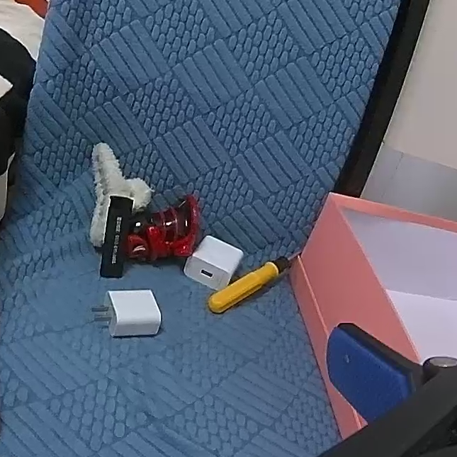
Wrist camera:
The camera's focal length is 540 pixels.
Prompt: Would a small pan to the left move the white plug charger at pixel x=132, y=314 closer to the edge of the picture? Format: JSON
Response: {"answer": "no"}

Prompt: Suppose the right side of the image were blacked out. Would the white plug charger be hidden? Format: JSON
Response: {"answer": "no"}

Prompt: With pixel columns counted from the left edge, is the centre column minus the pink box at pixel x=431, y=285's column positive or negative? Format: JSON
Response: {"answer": "negative"}

